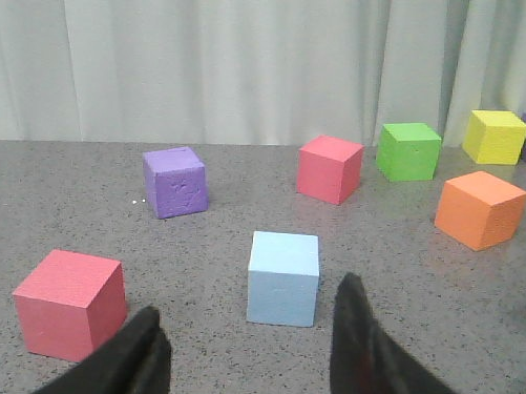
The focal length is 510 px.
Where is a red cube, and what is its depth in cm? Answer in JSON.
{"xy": [71, 302], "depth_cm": 38.0}
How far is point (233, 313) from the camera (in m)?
0.464
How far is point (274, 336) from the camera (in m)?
0.442
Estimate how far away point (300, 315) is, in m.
0.445
